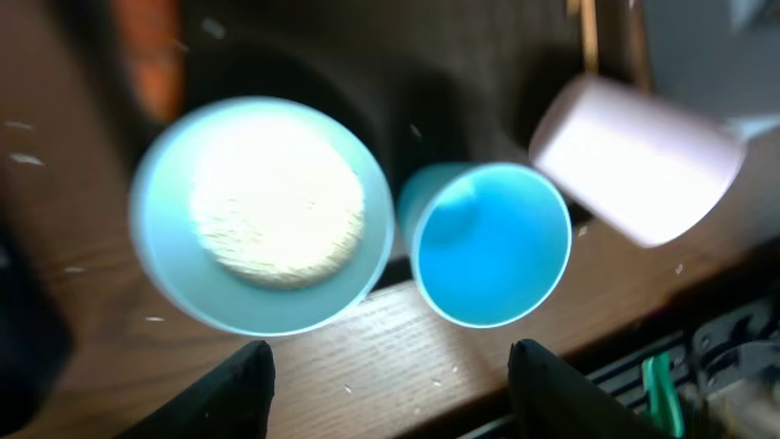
**Question:** Does aligning the hand with the round bowl seen at column 250, row 310 involve moving right? Return JSON.
**Answer:** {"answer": false}

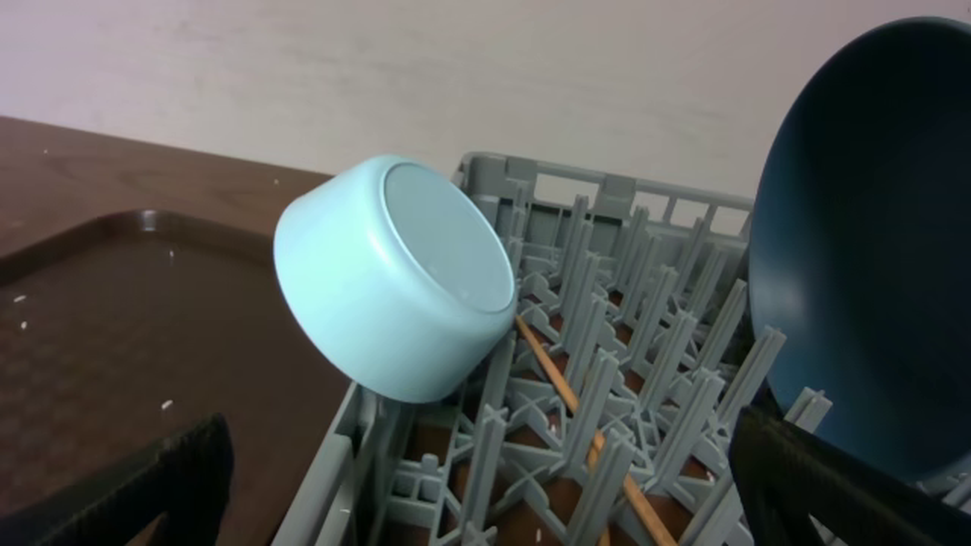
**Question:** Does aligning the hand with the white bowl seen at column 389, row 255 involve moving right? Return JSON.
**Answer:** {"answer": false}

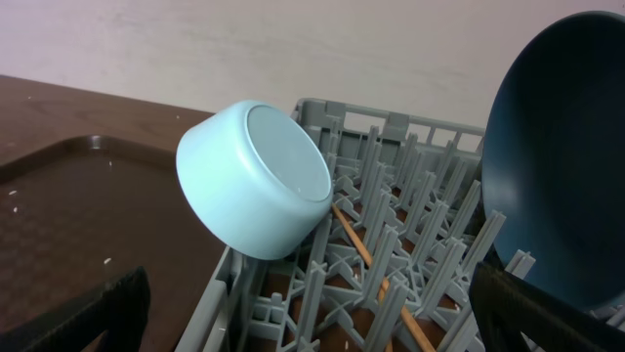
**Question:** Does aligning the hand with the chopstick seen at column 415, row 330 involve moving right? Return JSON.
**Answer:** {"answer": true}

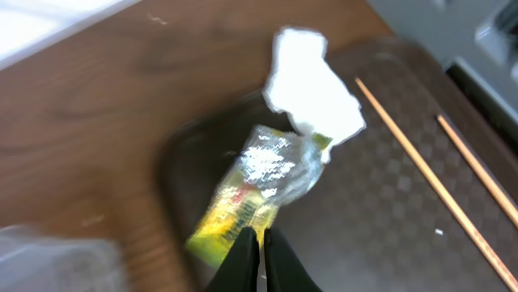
**Question:** Does aligning the hand with the white tissue seen at column 306, row 92 involve moving right? Return JSON.
**Answer:** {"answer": true}

